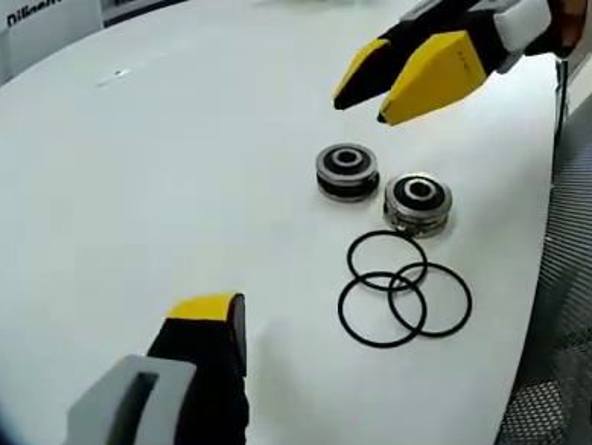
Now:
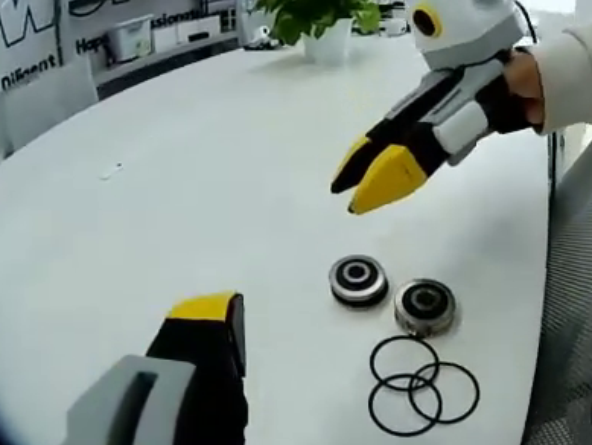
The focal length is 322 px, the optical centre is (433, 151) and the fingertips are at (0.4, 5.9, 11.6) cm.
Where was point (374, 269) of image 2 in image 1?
[366, 157]
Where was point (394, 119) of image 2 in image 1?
[418, 20]
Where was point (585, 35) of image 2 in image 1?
out of view
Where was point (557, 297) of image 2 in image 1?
[555, 246]
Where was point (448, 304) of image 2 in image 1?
[444, 200]
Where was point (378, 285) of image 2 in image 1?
[368, 173]
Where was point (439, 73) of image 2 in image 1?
out of view
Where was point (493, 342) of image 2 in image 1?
[491, 262]
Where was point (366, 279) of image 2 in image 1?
[356, 165]
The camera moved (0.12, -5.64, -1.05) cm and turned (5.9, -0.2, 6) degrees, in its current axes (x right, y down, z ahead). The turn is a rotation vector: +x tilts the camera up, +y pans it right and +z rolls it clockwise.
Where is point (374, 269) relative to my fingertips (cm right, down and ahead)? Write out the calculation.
Same point in image 1: (366, 157)
Lens distortion: too large to triangulate
Estimated depth ≈ 22.6 cm
Right of the camera ≈ -4.4 cm
Down from the camera ≈ 8.8 cm
From the fingertips = (right, down, depth) - fingertips = (-4.4, 8.8, 22.6) - (0.4, 5.9, 11.6) = (-4.8, 2.9, 11.0) cm
Is that point where the fingertips would close? no
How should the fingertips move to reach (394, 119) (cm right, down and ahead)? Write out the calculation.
Same point in image 1: (418, 20)
Lens distortion: too large to triangulate
Estimated depth ≈ 24.3 cm
Right of the camera = (x - centre x) · depth / focal length = (394 - 433) · 24.3 / 322 = -2.9 cm
Down from the camera = (y - centre y) · depth / focal length = (119 - 151) · 24.3 / 322 = -2.4 cm
From the fingertips = (right, down, depth) - fingertips = (-2.9, -2.4, 24.3) - (0.4, 5.9, 11.6) = (-3.3, -8.3, 12.7) cm
Is that point where the fingertips would close? no
